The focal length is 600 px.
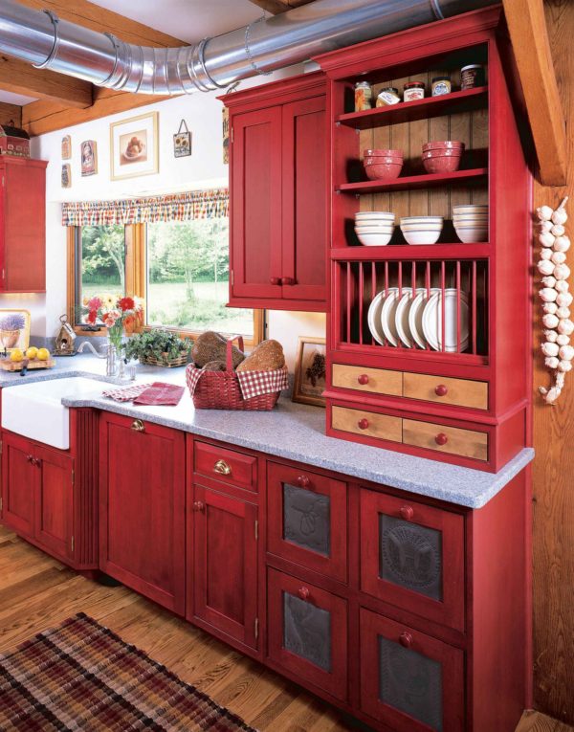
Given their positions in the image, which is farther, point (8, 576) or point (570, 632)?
point (8, 576)

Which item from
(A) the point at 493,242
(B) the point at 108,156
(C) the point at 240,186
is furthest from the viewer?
(B) the point at 108,156

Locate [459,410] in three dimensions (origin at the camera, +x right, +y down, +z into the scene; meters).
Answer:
(0.53, 0.14, 1.85)

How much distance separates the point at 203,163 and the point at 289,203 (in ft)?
3.37

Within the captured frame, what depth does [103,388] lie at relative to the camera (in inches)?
132

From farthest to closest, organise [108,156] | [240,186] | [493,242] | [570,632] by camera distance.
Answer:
[108,156] → [240,186] → [570,632] → [493,242]

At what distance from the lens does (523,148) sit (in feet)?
6.40

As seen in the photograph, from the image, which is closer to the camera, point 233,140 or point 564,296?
point 564,296

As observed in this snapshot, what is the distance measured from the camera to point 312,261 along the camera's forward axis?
2416mm

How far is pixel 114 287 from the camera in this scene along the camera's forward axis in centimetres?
442

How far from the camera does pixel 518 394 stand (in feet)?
6.47

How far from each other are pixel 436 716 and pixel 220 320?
8.43 feet

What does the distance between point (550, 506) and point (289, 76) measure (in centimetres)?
216

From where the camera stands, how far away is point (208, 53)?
257cm

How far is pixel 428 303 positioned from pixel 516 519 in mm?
777

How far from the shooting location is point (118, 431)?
274 cm

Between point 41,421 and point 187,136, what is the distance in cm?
171

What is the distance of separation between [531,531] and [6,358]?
10.9 ft

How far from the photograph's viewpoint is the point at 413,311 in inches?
77.2

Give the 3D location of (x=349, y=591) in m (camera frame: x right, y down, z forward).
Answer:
(0.20, 0.73, 1.94)

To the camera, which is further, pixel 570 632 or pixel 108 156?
pixel 108 156

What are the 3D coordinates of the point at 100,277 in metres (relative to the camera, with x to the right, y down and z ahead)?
(-1.39, -0.66, 4.48)

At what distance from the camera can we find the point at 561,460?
2.03 m
